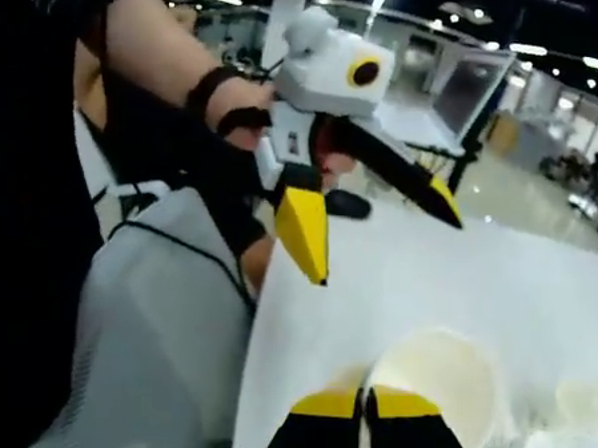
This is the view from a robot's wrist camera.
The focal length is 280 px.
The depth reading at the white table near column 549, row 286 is 40 centimeters.
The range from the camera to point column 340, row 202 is 51 centimeters.
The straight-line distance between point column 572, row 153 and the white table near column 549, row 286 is 511 centimeters.
